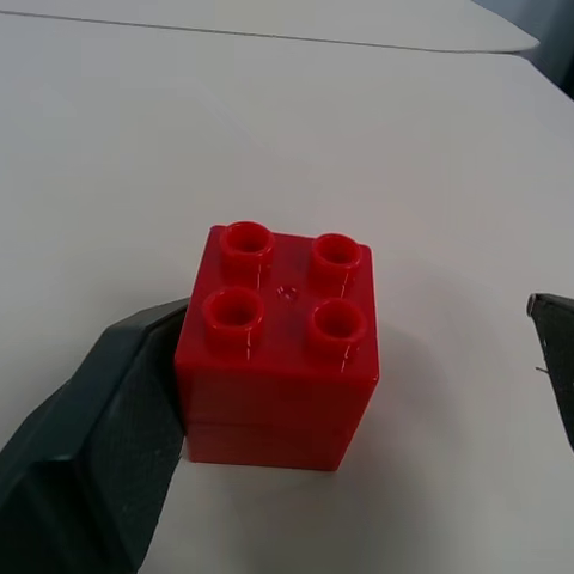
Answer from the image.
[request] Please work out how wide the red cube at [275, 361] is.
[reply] Somewhere near 31 millimetres.
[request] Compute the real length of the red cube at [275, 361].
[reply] I'd guess 45 millimetres.
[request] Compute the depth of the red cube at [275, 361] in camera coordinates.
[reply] 72 millimetres, roughly.
